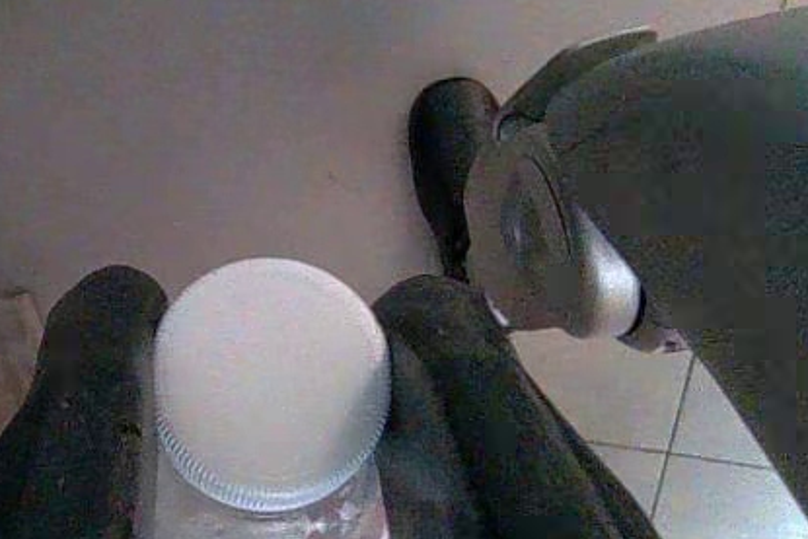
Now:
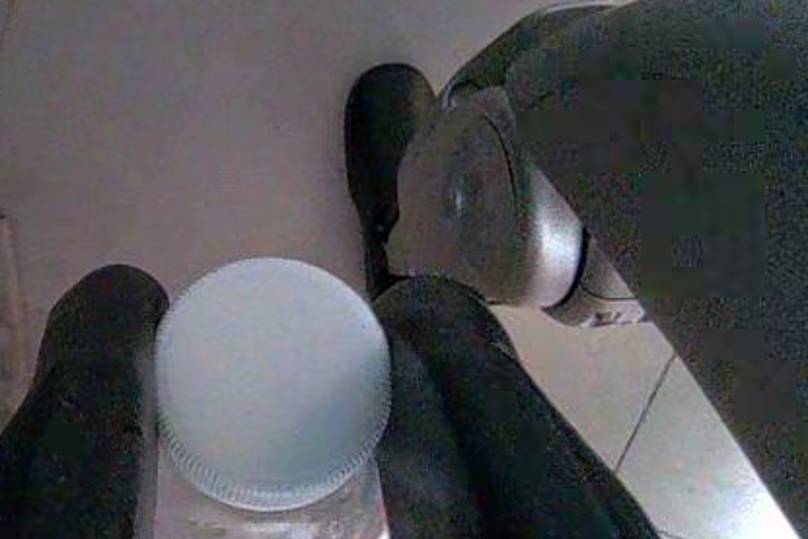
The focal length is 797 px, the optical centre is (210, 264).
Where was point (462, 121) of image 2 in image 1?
moved
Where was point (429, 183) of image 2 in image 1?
moved
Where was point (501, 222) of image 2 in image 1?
moved
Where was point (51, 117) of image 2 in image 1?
[45, 188]
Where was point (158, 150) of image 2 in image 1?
[150, 195]
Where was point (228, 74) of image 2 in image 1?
[198, 108]
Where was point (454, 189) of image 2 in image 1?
moved
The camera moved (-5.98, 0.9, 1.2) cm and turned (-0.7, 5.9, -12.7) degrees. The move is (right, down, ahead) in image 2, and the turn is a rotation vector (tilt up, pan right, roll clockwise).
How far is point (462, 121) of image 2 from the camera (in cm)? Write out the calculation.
Match in image 1: it moved, so can't triangulate
Depth by eye ~ 27.9 cm
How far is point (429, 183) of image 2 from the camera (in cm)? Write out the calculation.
Match in image 1: it moved, so can't triangulate
Depth by eye ~ 32.4 cm
